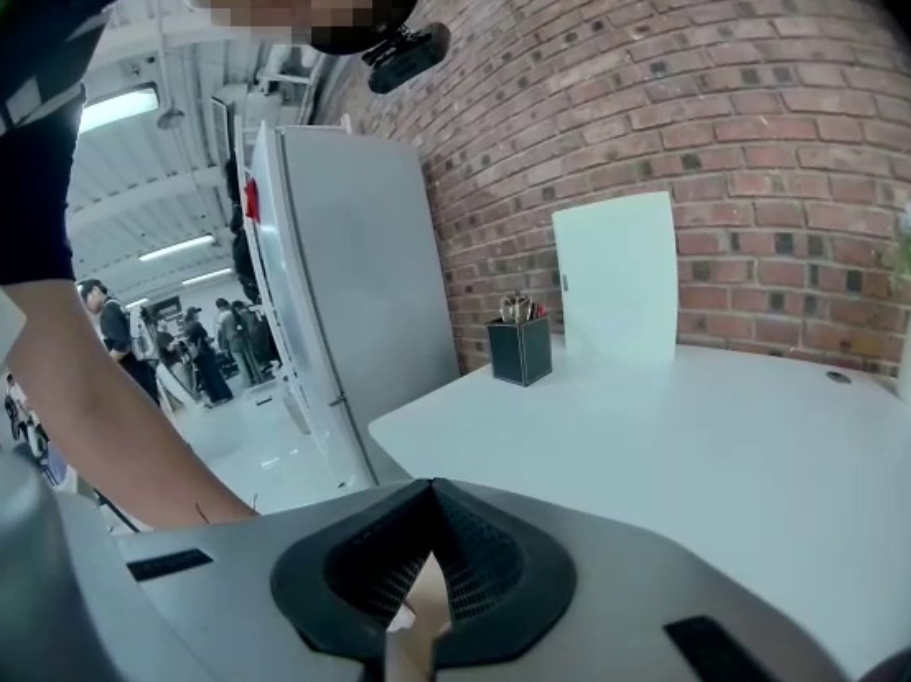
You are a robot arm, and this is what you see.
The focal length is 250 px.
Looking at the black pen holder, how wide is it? Just about 11.5 cm.
